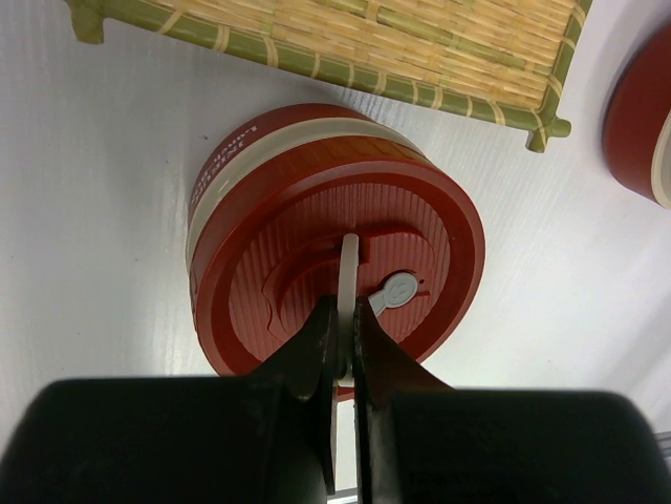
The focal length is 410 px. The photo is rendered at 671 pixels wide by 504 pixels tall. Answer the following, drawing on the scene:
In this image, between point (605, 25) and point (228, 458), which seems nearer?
point (228, 458)

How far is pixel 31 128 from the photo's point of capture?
156 millimetres

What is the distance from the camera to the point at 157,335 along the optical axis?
0.736 ft

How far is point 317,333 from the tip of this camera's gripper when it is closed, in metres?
0.044

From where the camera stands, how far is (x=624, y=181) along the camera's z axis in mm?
258

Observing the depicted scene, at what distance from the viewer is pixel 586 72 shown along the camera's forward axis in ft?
0.742

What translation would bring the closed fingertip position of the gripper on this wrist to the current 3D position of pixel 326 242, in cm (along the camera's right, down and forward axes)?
(-0.6, -2.3, -1.1)

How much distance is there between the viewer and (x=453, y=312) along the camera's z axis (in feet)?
0.583

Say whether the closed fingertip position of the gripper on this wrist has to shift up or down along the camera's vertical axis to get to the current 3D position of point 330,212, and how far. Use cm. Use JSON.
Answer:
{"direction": "up", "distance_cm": 3.2}

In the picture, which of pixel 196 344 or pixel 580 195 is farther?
pixel 580 195

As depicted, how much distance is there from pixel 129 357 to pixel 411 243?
0.569 feet

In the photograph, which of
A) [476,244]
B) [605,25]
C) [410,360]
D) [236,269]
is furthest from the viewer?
[605,25]

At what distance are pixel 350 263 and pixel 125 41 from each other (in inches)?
4.67

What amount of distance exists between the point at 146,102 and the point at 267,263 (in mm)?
89

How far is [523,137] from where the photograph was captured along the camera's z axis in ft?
0.772

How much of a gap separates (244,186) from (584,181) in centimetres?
23.9

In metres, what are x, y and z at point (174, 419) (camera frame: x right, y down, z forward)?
(-0.013, 0.013, 0.032)

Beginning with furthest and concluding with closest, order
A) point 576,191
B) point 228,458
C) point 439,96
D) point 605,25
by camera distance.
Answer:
point 576,191, point 605,25, point 439,96, point 228,458

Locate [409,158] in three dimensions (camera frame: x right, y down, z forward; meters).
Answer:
(0.022, -0.031, 0.133)

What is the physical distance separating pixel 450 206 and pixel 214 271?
8.5cm

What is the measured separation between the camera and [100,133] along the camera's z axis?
0.539 feet

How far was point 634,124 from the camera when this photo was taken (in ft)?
0.741

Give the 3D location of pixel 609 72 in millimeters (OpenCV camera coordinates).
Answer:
(154, -103, 231)

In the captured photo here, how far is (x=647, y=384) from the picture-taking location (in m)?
0.491

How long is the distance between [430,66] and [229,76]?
9.0 centimetres

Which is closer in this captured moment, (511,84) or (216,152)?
(216,152)

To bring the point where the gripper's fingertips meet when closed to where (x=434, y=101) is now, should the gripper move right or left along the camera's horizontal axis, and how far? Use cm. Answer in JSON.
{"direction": "right", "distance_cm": 4.3}
